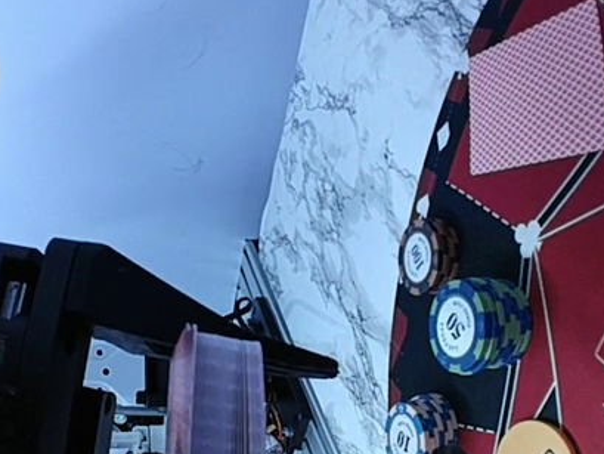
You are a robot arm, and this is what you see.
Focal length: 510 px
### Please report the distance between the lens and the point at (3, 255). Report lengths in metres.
0.124

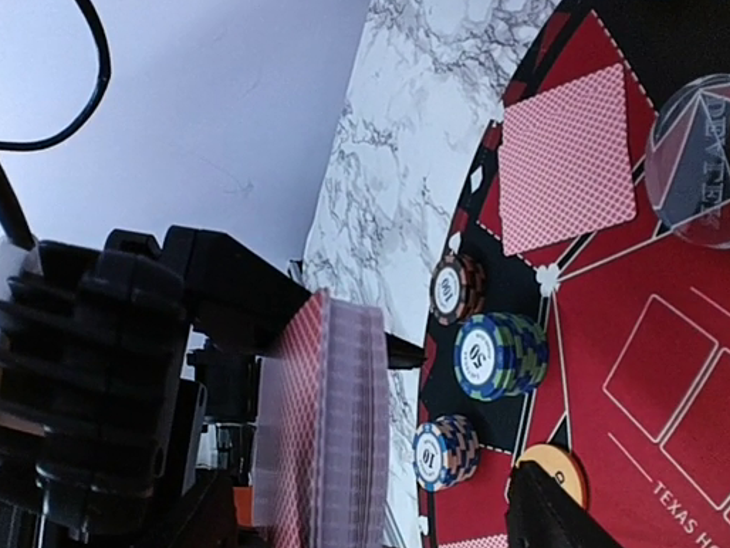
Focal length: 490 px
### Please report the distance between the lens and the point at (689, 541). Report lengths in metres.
0.131

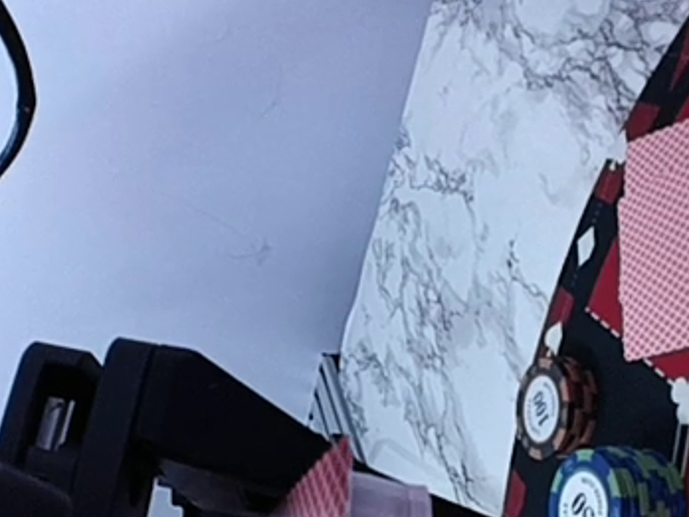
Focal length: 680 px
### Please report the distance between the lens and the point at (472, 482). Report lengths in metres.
0.335

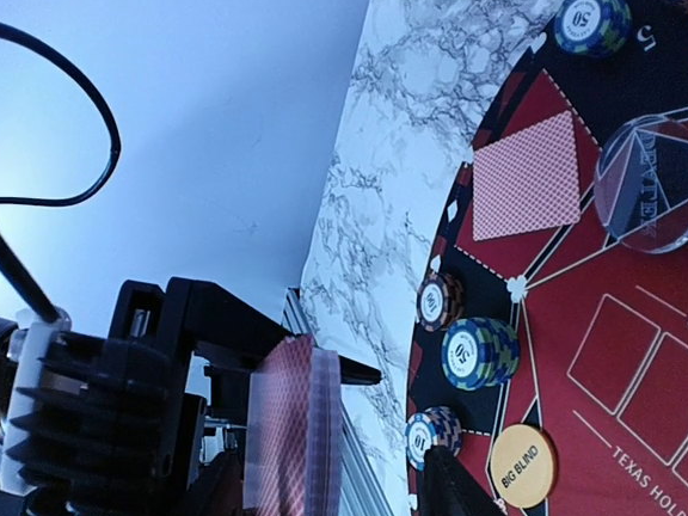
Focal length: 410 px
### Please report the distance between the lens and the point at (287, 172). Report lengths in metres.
0.620

